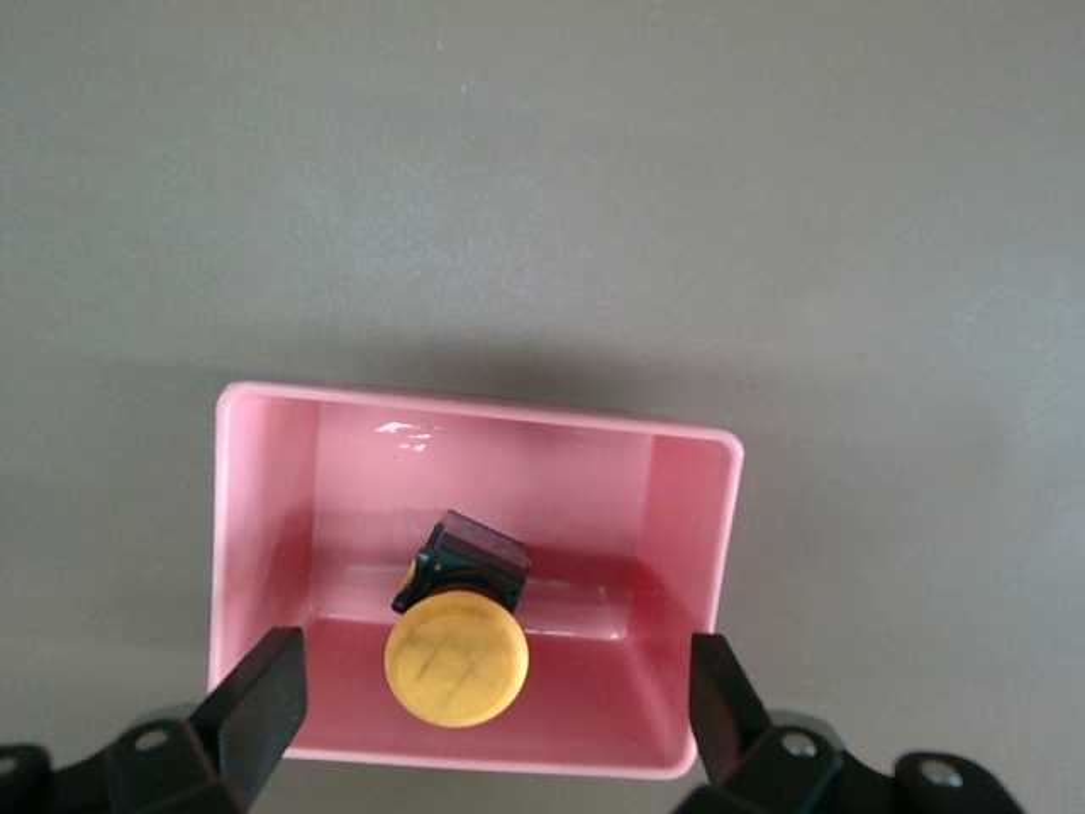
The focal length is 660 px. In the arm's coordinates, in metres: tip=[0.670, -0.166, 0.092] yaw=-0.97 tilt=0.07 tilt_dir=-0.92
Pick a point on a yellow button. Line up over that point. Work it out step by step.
Yellow button: at (458, 648)
Going straight down, the gripper lands at: (502, 620)
Gap right in the picture: about -0.012 m
Gap up in the picture: about -0.007 m
Picture right, in the arm's axes = (cos(yaw), sin(yaw)) = (cos(-0.97), sin(-0.97)) = (0.565, -0.825)
Picture up, in the arm's axes = (-sin(yaw), cos(yaw)) = (0.825, 0.565)
Move = gap right * picture right + gap up * picture up = -0.012 * (0.565, -0.825) + (-0.007) * (0.825, 0.565) = (-0.013, 0.006) m
Goal = tip + move = (0.670, -0.166) + (-0.013, 0.006) = (0.657, -0.160) m
Distance to move = sqrt((-0.013)^2 + 0.006^2) = 0.014 m
Lined up before the move (within 0.02 m)? 0.014 < 0.02, so yes
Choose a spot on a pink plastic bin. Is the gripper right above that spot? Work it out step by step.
Pink plastic bin: at (336, 482)
Going straight down, the gripper lands at: (502, 620)
Gap right in the picture: about -0.062 m
Gap up in the picture: about 0.023 m
Picture right, in the arm's axes = (cos(yaw), sin(yaw)) = (cos(-0.97), sin(-0.97)) = (0.565, -0.825)
Picture up, in the arm's axes = (-sin(yaw), cos(yaw)) = (0.825, 0.565)
Move = gap right * picture right + gap up * picture up = -0.062 * (0.565, -0.825) + 0.023 * (0.825, 0.565) = (-0.016, 0.064) m
Goal = tip + move = (0.670, -0.166) + (-0.016, 0.064) = (0.654, -0.102) m
Distance to move = sqrt((-0.016)^2 + 0.064^2) = 0.066 m
Lined up (within 0.02 m)? 0.066 >= 0.02, so no
